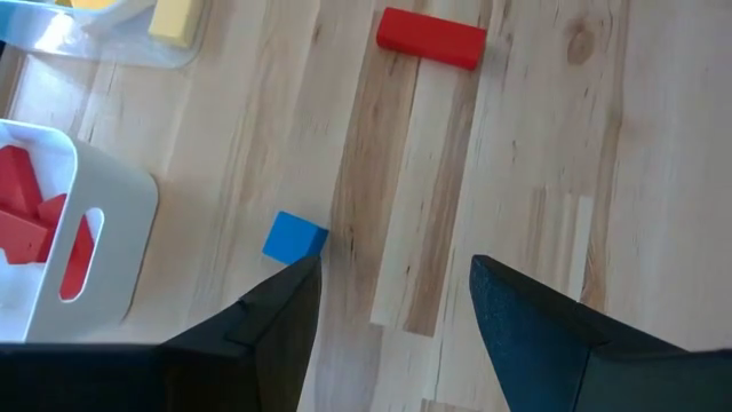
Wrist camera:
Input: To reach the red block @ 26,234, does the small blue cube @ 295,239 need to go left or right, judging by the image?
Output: Left
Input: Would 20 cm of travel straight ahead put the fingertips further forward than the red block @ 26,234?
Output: Yes
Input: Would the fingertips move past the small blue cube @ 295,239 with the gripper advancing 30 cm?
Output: Yes
